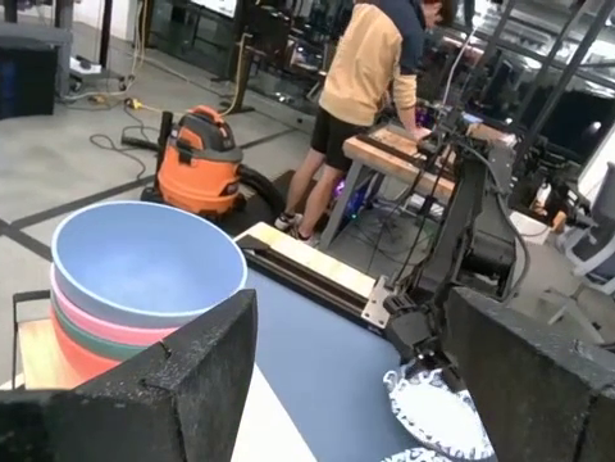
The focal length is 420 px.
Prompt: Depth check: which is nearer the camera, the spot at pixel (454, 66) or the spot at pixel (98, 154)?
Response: spot at pixel (98, 154)

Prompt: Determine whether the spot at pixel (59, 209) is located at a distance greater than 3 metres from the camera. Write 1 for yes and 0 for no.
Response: 0

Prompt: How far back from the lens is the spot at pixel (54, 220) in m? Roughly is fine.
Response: 2.0

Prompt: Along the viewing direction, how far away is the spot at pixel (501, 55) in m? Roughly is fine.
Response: 3.5

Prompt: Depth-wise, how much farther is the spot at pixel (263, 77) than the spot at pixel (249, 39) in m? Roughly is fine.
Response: 0.9

